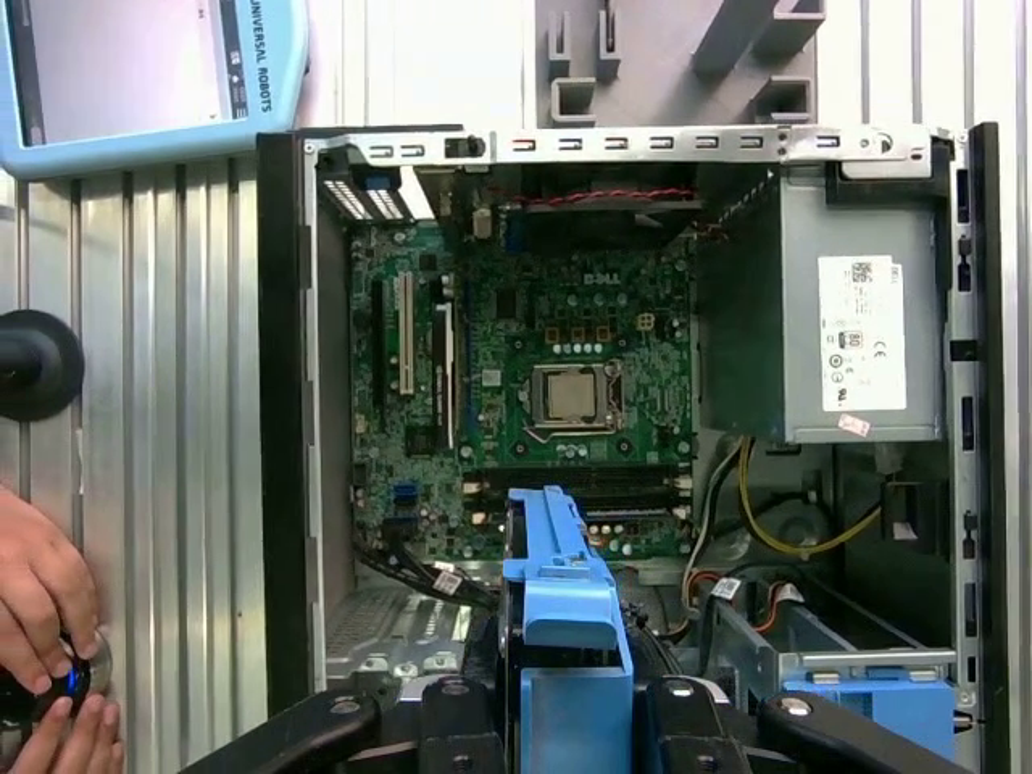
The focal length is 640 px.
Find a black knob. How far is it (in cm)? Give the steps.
Location: (41, 353)
Opposite edges: (41, 312), (41, 418)
Size in the image = 418 - 312 = 106 px
Real size: about 8.0 cm
Distance from the camera = focal length * real size / size in the image = 640 * 8.0 / 106 = 48.3 cm
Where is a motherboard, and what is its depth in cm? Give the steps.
Location: (510, 366)
Opposite edges: (352, 390), (692, 393)
Size in the image = sqrt((692 - 352)^2 + (393 - 390)^2) = 340 px
Real size: about 24.4 cm
Distance from the camera = focal length * real size / size in the image = 640 * 24.4 / 340 = 45.9 cm
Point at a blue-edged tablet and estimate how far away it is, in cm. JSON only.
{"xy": [113, 84], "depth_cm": 44.7}
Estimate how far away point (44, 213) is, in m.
0.476
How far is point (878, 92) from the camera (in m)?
0.477
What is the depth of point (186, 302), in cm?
47.6
